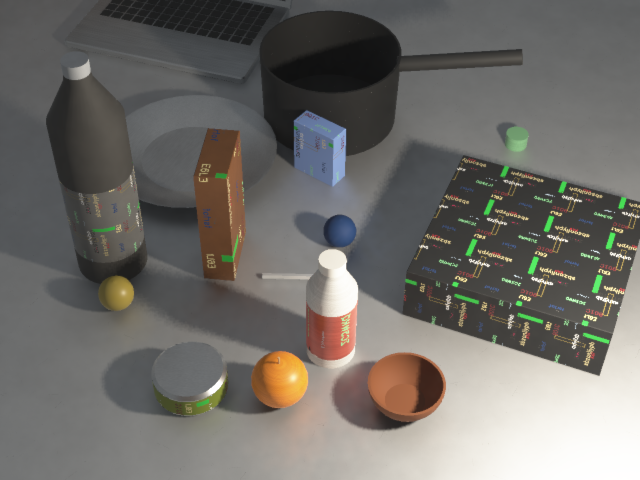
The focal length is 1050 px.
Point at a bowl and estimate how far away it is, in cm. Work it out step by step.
Location: (406, 386)
Endpoints: (368, 387), (445, 387)
Size in pixels = 445 − 368 = 77 px
Physical size ≈ 8.6 cm
Depth = focal length × physical size ÷ size in pixels = 1050 × 8.6 ÷ 77 = 117.3 cm
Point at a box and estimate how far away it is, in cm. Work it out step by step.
Location: (526, 263)
Endpoints: (428, 229), (624, 290)
Size in pixels = √((624 − 428)² + (290 − 229)²) = 205 px
Physical size ≈ 24.0 cm
Depth = focal length × physical size ÷ size in pixels = 1050 × 24.0 ÷ 205 = 122.9 cm
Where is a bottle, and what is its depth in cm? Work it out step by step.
Location: (331, 312)
Endpoints: (306, 308), (356, 308)
Size in pixels = 356 − 306 = 50 px
Physical size ≈ 5.6 cm
Depth = focal length × physical size ÷ size in pixels = 1050 × 5.6 ÷ 50 = 117.6 cm
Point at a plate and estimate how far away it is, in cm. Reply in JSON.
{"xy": [180, 141], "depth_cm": 151.1}
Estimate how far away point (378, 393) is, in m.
1.193
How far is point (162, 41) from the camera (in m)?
1.671
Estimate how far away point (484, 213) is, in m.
1.303
